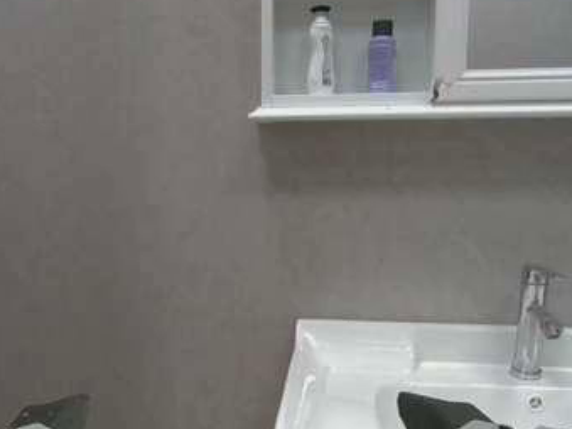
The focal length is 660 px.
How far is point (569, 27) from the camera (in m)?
0.99
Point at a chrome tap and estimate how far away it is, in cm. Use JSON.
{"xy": [539, 325], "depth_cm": 106.1}
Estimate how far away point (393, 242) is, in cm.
116.6
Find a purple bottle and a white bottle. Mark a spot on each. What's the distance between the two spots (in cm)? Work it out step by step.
Purple bottle: pixel (382, 46), depth ~ 104.8 cm
White bottle: pixel (321, 38), depth ~ 106.3 cm
Gap in the image plane ~ 9.6 cm
Depth gap = 106.3 - 104.8 = 1.5 cm
Distance = sqrt(gap in the image plane**2 + depth gap**2) = sqrt(9.6**2 + 1.5**2) = 9.7 cm
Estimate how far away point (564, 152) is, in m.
1.09
